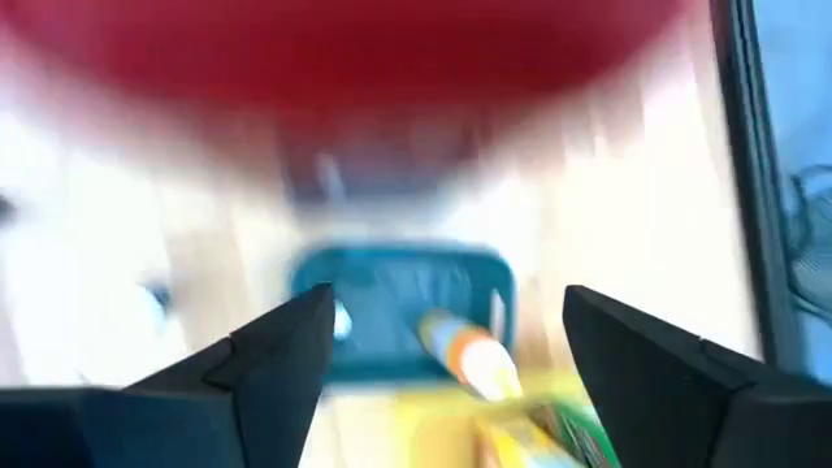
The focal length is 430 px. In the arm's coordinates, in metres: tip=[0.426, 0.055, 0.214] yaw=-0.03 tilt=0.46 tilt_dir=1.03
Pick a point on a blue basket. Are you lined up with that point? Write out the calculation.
Blue basket: pixel (397, 280)
Going straight down, the gripper lands at: (359, 266)
Offset right in the picture ≈ 0.029 m
Offset up in the picture ≈ -0.011 m
Picture right, in the arm's axes = (cos(yaw), sin(yaw)) = (cos(-0.03), sin(-0.03)) = (1.000, -0.030)
Picture up, in the arm's axes = (-sin(yaw), cos(yaw)) = (0.030, 1.000)
Move = offset right × picture right + offset up × picture up = 0.029 × (1.000, -0.030) + (-0.011) × (0.030, 1.000) = (0.029, -0.012) m
Goal = tip + move = (0.426, 0.055) + (0.029, -0.012) = (0.455, 0.043) m
Distance to move = √(0.029² + (-0.012)²) = 0.031 m
Lined up (within 0.02 m)? 0.031 ≥ 0.02, so no
